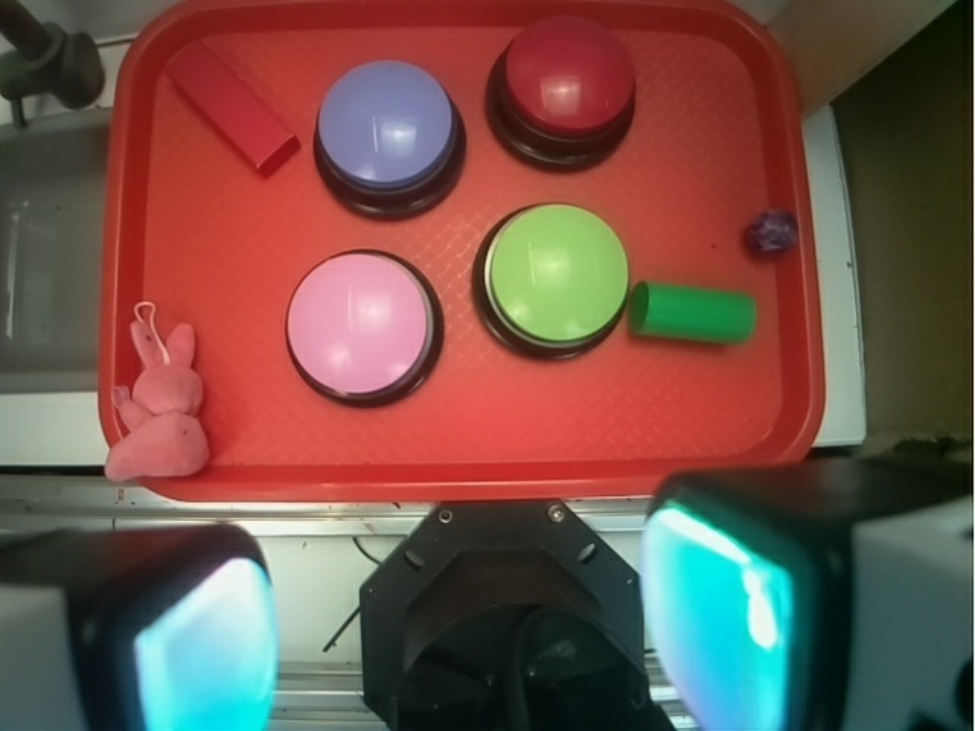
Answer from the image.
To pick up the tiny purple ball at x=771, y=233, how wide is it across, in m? To grasp the tiny purple ball at x=771, y=233, the gripper must open about 0.029 metres.
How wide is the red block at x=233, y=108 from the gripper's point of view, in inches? The span of the red block at x=233, y=108 from edge to edge is 1.2 inches.
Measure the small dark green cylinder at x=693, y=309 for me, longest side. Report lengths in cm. The estimate for the length of the small dark green cylinder at x=693, y=309 is 6.6 centimetres.
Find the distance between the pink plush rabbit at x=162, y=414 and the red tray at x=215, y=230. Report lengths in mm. The actual distance between the pink plush rabbit at x=162, y=414 and the red tray at x=215, y=230 is close to 112 millimetres.
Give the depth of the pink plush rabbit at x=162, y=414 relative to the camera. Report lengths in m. The distance between the lens and the pink plush rabbit at x=162, y=414 is 0.261 metres.
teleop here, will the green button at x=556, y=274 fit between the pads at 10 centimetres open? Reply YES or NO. YES
